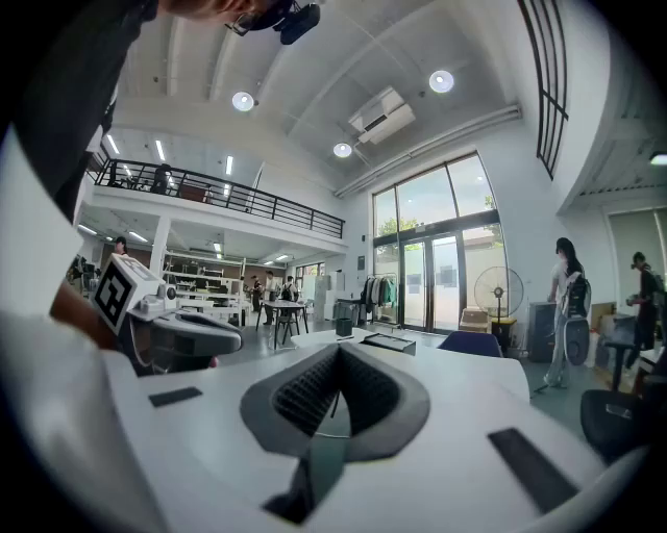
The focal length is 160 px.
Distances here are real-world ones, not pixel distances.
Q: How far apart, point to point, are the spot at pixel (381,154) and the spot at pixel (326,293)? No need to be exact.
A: 5.2 metres
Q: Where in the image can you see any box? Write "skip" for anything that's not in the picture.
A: (388,340)
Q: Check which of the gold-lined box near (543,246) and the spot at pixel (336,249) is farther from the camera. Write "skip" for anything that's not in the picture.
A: skip
